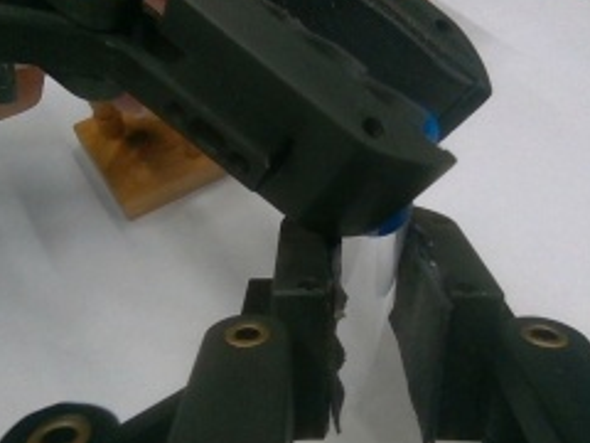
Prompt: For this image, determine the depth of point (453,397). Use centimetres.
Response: Point (453,397) lies at roughly 7.7 centimetres from the camera.

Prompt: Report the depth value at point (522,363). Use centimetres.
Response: In this image, the depth of point (522,363) is roughly 6.3 centimetres.

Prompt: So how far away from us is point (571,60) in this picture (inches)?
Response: Seen from the camera, point (571,60) lies at a depth of 13.9 inches.

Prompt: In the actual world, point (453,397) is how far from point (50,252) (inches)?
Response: Measured point to point, point (453,397) and point (50,252) are 9.2 inches apart.

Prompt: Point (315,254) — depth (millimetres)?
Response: The estimated depth of point (315,254) from the camera is 81 millimetres.

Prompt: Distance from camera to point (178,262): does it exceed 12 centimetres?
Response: Yep

